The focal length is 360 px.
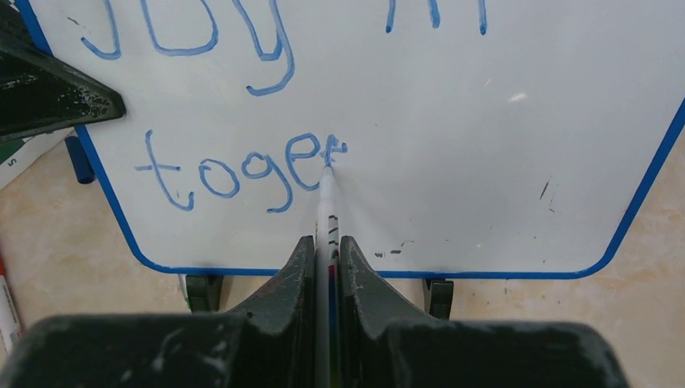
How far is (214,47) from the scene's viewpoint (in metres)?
0.16

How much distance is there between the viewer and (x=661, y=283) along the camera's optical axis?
242mm

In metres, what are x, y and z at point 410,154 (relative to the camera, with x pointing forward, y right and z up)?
(0.184, 0.034, 0.020)

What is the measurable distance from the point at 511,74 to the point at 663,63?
63 millimetres

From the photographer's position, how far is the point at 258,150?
0.19 metres

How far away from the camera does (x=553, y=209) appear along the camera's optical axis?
196mm

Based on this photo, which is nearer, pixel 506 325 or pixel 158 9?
pixel 506 325

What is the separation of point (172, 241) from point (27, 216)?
0.15 metres

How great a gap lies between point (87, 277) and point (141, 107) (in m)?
0.16

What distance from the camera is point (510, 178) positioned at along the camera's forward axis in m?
0.19

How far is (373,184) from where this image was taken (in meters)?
0.19

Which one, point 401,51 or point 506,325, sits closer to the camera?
point 506,325

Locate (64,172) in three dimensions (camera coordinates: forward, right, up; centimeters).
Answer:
(29.0, -22.6, 1.7)

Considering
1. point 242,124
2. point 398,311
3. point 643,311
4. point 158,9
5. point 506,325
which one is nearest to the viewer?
point 506,325

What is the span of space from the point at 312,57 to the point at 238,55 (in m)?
0.03

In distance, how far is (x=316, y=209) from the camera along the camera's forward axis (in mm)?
207

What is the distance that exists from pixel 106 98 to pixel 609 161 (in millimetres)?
248

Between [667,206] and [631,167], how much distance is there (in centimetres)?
12.1

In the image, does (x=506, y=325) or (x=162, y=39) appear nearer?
(x=506, y=325)

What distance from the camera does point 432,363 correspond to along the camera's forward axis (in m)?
0.03

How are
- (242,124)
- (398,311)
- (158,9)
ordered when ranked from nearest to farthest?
(398,311) < (158,9) < (242,124)

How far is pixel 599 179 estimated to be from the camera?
18.4 cm

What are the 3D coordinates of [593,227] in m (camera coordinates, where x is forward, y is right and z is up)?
(0.201, 0.140, -0.019)
